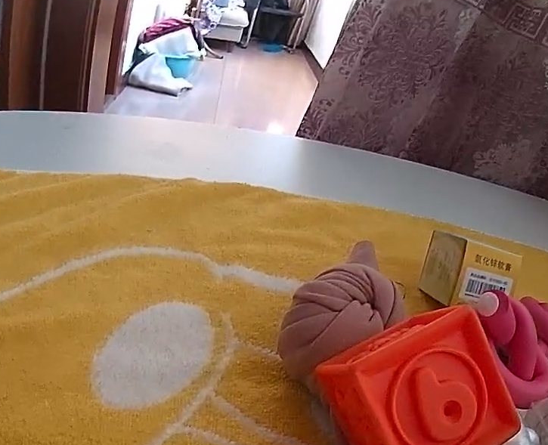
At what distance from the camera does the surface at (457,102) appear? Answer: 23.7 in or so.
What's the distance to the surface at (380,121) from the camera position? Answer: Somewhere near 21.9 in.
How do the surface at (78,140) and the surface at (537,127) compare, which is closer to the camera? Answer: I'd say the surface at (78,140).
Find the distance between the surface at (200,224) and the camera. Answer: Around 12.6 in.
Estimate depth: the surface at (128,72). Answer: That's 105.4 in.
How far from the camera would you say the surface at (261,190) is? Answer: The depth is 15.1 in.
